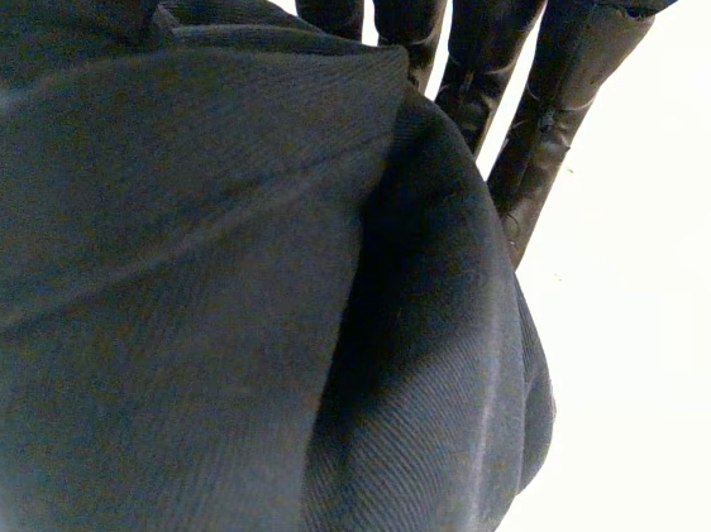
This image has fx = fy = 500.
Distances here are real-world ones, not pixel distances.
[INFO] dist the spot at x=655, y=56 to the spot at x=677, y=152: 9.9 centimeters.
[INFO] dist the spot at x=549, y=282 to the spot at x=658, y=163: 15.7 centimeters.
[INFO] dist the spot at x=666, y=282 to the spot at x=688, y=87: 19.0 centimeters.
